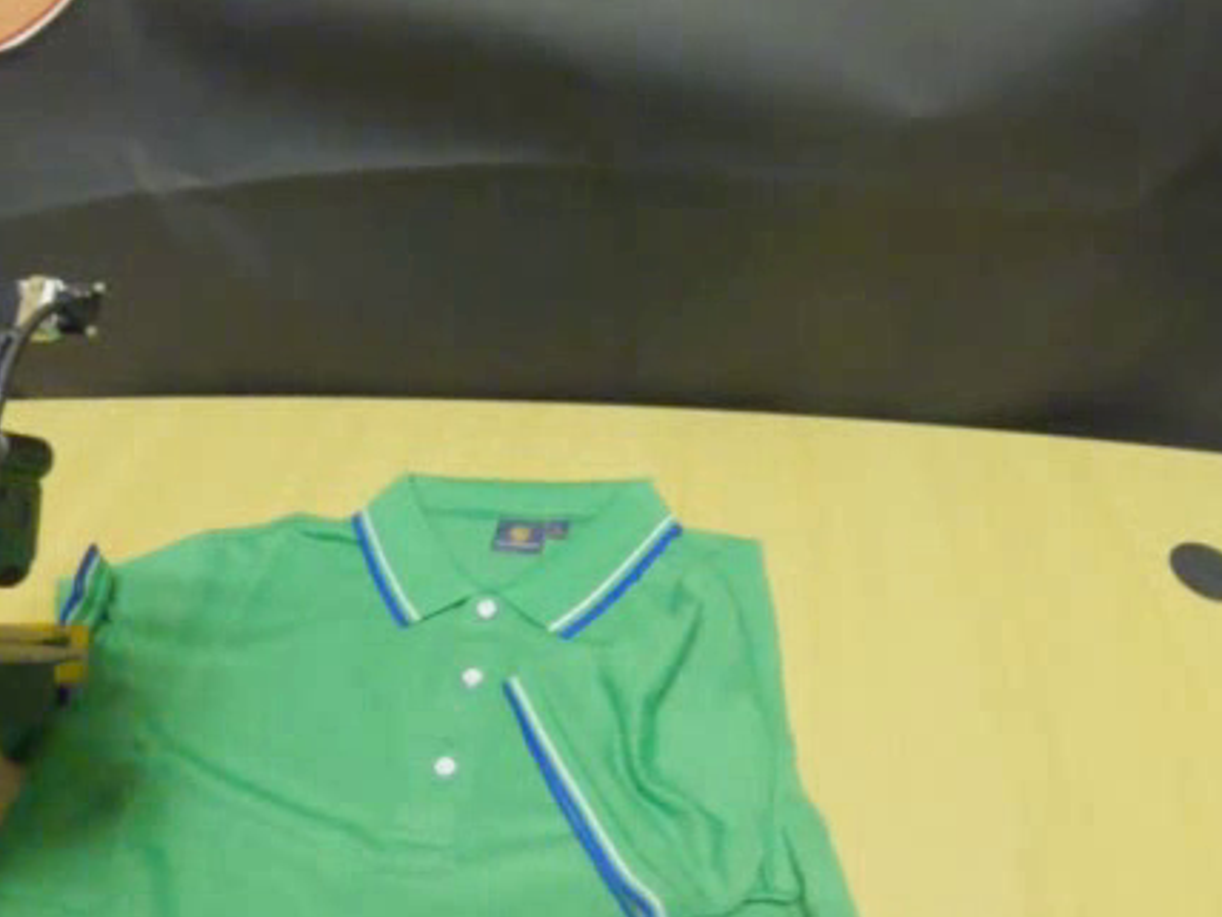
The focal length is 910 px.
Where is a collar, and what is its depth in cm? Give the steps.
Position in the image: (429, 527)
Edge pixels: (363, 552), (654, 559)
Apparent span = sqrt((654 - 363)^2 + (559 - 552)^2) = 291 px
Physical span: about 15.9 cm
Depth = focal length * physical span / apparent span = 910 * 15.9 / 291 = 49.7 cm
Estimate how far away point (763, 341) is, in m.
0.568
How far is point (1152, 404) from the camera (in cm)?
52.3
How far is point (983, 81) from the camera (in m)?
0.397
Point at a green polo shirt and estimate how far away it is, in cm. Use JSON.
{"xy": [418, 747], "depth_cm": 39.9}
